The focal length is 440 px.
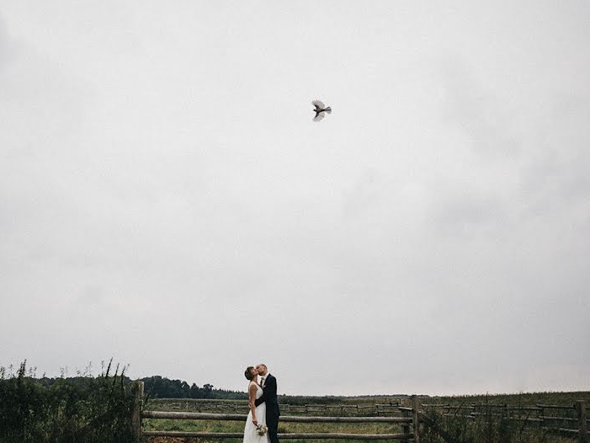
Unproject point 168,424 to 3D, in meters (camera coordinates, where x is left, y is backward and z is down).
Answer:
(7.15, -24.53, 11.41)

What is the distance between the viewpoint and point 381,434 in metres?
11.7

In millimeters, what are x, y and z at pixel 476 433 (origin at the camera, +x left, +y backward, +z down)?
(-4583, -11455, 5367)

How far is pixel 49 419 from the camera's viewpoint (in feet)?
33.4

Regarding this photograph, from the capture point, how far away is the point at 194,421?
28.3 metres

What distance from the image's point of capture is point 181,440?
459 inches

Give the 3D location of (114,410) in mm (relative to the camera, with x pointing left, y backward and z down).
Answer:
(4346, -10348, 4525)

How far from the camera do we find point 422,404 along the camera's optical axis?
1220 centimetres

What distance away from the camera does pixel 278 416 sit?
10022mm

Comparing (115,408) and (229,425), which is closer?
(115,408)

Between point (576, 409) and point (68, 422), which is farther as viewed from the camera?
point (576, 409)

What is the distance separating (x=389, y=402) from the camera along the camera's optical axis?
155ft

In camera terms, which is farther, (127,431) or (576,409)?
(576,409)

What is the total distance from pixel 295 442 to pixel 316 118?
1182cm

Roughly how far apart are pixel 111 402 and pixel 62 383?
1.40m

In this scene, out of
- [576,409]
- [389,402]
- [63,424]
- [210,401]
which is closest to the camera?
[63,424]

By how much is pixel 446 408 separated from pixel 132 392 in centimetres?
860

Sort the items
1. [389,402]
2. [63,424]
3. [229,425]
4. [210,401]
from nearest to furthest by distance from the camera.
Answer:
[63,424]
[229,425]
[389,402]
[210,401]

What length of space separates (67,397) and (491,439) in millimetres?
10544

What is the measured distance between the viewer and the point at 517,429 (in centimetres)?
1174

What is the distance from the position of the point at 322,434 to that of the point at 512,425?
16.1 ft

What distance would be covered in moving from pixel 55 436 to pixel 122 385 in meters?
1.80

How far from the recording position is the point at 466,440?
1139cm
